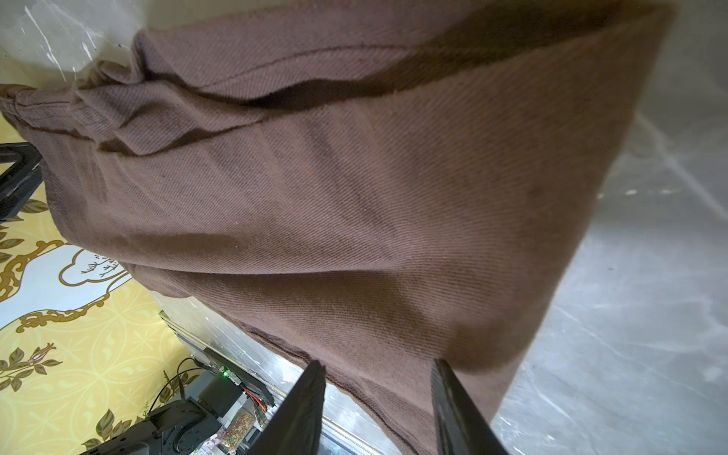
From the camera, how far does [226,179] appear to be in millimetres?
110

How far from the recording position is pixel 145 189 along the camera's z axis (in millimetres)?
150

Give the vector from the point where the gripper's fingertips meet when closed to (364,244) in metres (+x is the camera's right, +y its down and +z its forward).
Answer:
(-0.001, -0.045, 0.003)

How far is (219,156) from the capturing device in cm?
10.4

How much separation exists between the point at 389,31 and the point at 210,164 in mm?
88

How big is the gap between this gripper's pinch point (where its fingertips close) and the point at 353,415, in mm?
259

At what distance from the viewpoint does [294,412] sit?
6.7cm

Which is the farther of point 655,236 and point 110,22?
point 110,22

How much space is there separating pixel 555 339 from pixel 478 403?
0.142 feet

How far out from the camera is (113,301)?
574mm

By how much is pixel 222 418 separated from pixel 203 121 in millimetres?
564

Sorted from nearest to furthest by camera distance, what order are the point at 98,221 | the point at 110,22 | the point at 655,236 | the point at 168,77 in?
the point at 655,236 < the point at 168,77 < the point at 110,22 < the point at 98,221

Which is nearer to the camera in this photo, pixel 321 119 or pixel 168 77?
pixel 321 119

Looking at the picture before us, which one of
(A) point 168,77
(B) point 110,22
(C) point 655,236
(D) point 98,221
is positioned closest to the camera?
(C) point 655,236

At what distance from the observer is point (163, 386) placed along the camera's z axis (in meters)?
0.675

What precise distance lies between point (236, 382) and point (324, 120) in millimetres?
579

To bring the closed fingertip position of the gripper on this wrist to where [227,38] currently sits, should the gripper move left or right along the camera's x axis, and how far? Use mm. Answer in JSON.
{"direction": "left", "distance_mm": 43}

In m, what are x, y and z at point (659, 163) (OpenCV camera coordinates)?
(0.077, -0.016, 0.066)

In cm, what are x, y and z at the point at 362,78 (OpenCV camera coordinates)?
(-0.1, -3.9, 7.1)

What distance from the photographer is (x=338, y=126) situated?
0.075 metres

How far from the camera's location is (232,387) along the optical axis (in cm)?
50.1

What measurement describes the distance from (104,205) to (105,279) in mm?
493

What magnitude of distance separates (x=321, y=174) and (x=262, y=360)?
0.389 meters

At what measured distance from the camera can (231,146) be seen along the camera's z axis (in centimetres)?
9.8

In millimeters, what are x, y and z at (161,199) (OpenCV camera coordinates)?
(-119, -16, 148)

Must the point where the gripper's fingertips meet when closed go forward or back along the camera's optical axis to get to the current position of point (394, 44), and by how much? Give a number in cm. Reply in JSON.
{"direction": "back", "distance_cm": 3.0}
